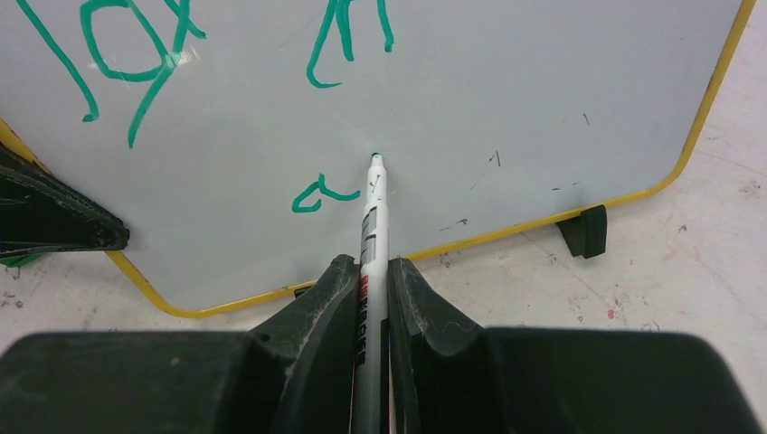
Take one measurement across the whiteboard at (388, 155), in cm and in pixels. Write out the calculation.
Real span ≈ 28.2 cm
Endpoints: (36, 155), (680, 155)
Apparent span = 680 - 36 = 644 px
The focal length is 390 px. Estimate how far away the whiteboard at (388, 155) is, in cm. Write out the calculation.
Depth = focal length * real span / apparent span = 390 * 28.2 / 644 = 17.1 cm
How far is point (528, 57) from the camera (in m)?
0.15
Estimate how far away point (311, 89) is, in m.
0.15
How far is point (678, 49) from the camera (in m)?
0.15
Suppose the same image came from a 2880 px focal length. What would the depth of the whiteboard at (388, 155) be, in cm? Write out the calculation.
Depth = focal length * real span / apparent span = 2880 * 28.2 / 644 = 126.1 cm
